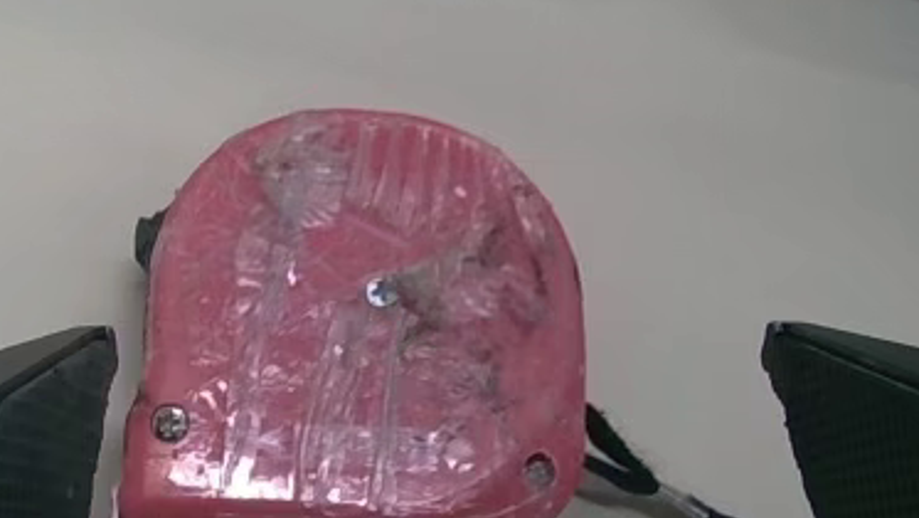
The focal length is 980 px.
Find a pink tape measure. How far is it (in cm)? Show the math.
Pixel: (363, 336)
Endpoints: (144, 330), (585, 330)
Apparent size = 585 - 144 = 441 px
True size ~ 5.3 cm
Distance = focal length * true size / apparent size = 980 * 5.3 / 441 = 11.8 cm
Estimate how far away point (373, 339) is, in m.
0.116
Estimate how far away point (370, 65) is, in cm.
14.9
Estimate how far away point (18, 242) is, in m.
0.131
